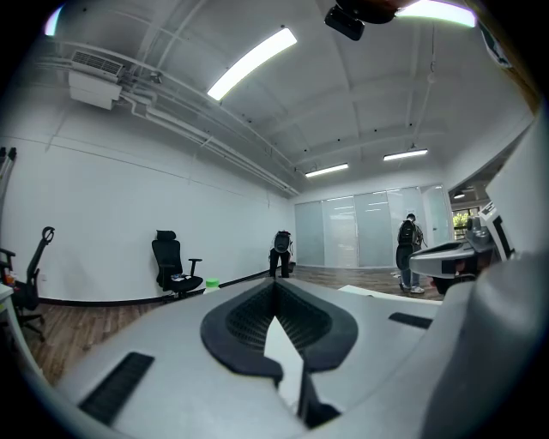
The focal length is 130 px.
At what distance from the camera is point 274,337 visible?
31.7 centimetres

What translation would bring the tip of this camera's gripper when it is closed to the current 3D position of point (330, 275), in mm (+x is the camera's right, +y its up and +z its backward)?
(1610, -1566, -3228)

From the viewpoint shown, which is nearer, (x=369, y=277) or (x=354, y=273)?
(x=369, y=277)

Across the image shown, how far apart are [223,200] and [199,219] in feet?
2.410

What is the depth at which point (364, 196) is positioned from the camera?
12.624 feet

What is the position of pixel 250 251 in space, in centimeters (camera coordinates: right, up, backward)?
(-60.4, -87.3, -334.9)

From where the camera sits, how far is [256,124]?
2836 mm

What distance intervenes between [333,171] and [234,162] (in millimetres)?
3742

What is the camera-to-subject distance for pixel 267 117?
2650 millimetres

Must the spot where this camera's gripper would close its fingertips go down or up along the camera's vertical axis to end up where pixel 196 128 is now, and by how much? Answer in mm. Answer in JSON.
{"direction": "up", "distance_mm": 1535}

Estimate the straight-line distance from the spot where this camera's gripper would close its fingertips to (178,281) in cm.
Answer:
208.5

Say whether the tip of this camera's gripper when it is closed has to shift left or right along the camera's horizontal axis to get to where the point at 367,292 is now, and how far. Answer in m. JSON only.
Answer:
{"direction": "right", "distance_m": 0.513}

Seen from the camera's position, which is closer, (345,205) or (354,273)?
(354,273)

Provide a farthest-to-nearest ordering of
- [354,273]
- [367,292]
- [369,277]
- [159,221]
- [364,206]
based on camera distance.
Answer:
1. [364,206]
2. [354,273]
3. [369,277]
4. [159,221]
5. [367,292]

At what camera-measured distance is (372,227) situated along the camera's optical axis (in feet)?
11.774

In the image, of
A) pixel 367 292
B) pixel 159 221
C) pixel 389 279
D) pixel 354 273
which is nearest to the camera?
pixel 367 292

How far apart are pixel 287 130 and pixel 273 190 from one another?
6.689 feet

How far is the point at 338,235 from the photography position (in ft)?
13.797

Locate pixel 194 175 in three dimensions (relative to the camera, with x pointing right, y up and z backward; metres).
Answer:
(-1.556, 0.855, -2.243)

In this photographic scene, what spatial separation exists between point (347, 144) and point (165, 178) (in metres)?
4.605

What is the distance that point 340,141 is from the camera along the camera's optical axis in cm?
339.4

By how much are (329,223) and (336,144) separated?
104.78 inches

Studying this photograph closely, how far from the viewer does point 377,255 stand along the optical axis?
3392 millimetres

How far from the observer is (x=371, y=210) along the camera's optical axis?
3675 mm

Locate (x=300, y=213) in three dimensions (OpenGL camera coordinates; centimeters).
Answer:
(109.1, 19.9, -517.5)

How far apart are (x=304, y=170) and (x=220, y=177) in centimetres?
342.8
